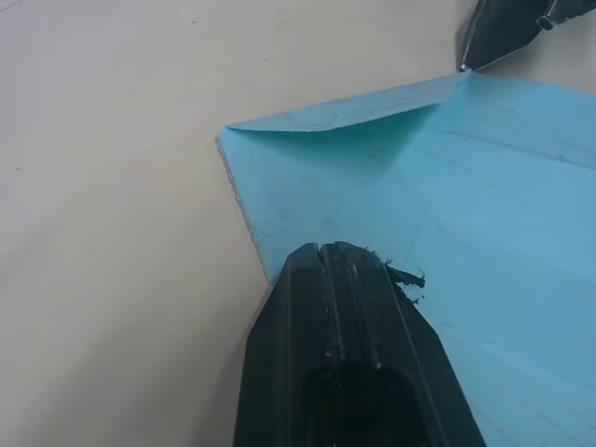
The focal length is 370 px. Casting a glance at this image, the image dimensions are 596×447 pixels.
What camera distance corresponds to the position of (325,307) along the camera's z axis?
0.063m

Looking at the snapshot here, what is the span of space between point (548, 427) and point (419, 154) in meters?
0.079

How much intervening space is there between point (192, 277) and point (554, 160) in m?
0.123

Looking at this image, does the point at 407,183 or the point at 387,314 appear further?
the point at 407,183

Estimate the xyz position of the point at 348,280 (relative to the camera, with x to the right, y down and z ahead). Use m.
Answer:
(0.009, 0.011, 0.069)

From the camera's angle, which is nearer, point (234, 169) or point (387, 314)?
point (387, 314)

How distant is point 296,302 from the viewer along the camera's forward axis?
0.211 feet

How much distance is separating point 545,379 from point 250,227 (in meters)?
0.079

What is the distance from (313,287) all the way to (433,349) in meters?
0.023

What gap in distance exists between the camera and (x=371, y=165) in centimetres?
11.5

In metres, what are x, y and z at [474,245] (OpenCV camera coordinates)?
(0.051, 0.006, 0.105)

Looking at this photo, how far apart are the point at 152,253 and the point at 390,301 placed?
0.065 meters

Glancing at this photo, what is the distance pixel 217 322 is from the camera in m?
0.087

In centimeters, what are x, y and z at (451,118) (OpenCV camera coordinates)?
(5.3, -3.6, 12.7)

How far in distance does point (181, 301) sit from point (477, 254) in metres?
0.082

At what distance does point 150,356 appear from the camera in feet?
0.265

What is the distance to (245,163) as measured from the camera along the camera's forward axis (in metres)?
0.109

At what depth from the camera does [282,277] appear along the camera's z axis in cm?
7.5

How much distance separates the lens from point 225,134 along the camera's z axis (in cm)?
11.4

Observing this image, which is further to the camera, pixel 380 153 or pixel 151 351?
pixel 380 153

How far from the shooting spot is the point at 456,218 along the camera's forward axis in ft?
0.358
